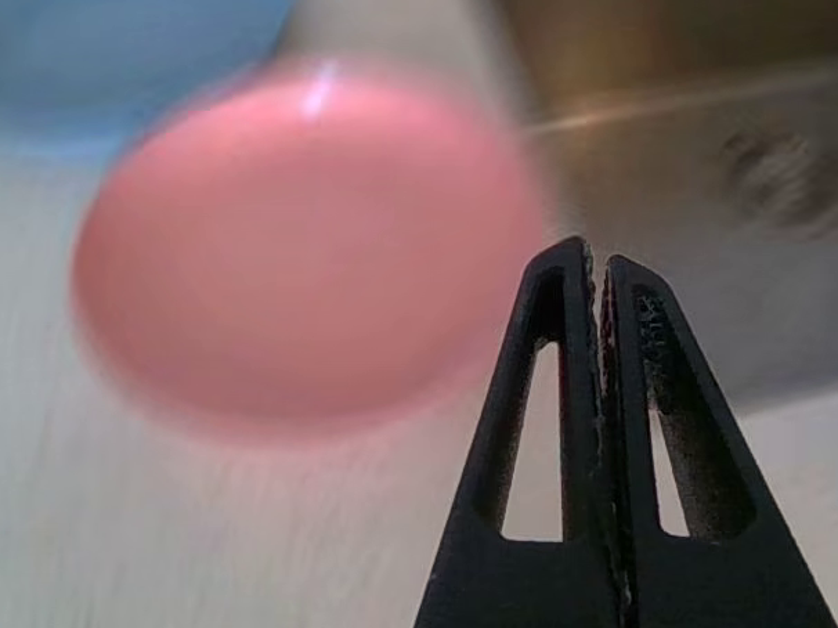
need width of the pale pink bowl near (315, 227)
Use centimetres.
Looks like 20.6 centimetres.
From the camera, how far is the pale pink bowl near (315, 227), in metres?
Maybe 0.432 metres.
